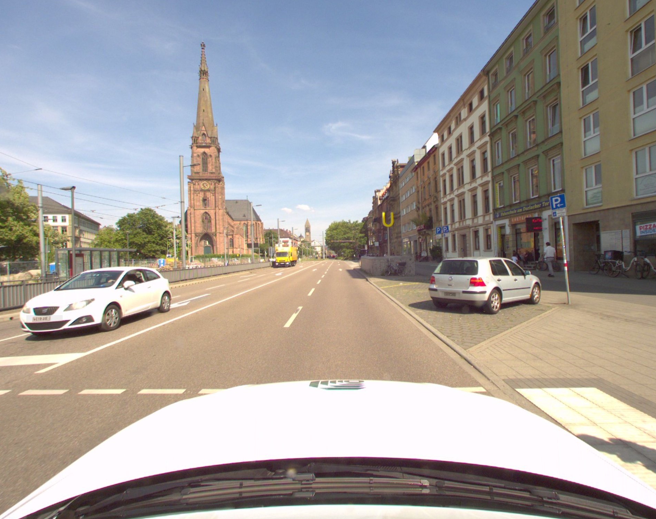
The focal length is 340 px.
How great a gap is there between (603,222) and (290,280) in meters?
17.3

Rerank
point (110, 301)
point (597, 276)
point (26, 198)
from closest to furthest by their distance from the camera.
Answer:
point (110, 301), point (597, 276), point (26, 198)

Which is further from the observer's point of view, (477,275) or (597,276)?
(597,276)

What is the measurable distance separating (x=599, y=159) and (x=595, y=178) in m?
1.00

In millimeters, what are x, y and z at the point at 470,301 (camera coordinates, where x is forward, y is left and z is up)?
(8277, -3515, -1010)

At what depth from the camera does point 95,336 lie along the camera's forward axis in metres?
6.82

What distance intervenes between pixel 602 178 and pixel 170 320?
66.6ft

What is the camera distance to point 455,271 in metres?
9.24

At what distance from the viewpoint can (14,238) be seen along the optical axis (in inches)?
2480

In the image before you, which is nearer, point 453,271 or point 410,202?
point 453,271

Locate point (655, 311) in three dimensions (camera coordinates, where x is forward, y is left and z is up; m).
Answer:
(7.87, -7.76, -1.21)

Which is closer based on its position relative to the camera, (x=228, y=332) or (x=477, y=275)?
(x=228, y=332)

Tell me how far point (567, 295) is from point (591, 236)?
11.2m

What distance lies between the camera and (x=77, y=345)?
609cm

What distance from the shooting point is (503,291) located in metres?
8.67

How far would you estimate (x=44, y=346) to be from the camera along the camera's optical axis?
6296mm

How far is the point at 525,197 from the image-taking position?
23905 mm

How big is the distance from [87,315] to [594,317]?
36.1 feet

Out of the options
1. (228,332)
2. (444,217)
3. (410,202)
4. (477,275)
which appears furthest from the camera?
(410,202)

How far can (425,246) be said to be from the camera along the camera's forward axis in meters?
51.4

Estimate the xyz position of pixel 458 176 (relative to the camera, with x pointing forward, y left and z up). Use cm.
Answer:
(3628, -1424, 891)

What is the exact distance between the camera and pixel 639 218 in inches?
589

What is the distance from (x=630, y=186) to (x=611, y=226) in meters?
2.14
